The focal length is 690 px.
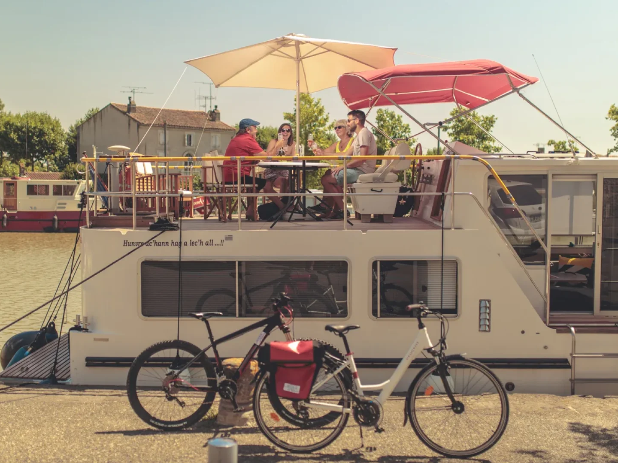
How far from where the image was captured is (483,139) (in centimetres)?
3604

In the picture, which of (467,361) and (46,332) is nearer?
(467,361)

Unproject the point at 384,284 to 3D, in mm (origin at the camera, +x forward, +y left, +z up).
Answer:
(7734, -839, -584)

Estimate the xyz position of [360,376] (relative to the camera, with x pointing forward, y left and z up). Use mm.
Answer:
(7707, -571, -1605)

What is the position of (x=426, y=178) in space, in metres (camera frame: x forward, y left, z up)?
(9.31, -1.57, 0.71)

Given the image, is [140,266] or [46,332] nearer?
[140,266]

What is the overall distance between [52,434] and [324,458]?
7.76 ft

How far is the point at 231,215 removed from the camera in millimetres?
9424

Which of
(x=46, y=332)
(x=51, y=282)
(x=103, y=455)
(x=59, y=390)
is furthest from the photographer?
(x=51, y=282)

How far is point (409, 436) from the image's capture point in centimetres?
594

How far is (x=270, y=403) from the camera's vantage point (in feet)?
19.6

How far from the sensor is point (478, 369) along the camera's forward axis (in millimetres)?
5479

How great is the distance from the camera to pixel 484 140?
117 ft

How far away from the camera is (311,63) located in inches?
430

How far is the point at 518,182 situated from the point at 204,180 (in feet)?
13.8

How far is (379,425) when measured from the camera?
18.7ft

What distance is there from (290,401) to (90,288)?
10.3ft

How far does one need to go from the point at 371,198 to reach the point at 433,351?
3101 millimetres

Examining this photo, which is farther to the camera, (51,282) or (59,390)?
(51,282)

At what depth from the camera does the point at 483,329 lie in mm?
7760

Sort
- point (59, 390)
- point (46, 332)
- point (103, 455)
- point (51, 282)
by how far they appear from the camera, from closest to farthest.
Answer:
point (103, 455), point (59, 390), point (46, 332), point (51, 282)

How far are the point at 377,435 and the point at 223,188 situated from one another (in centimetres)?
394

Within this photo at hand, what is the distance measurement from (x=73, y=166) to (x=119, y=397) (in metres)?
63.4
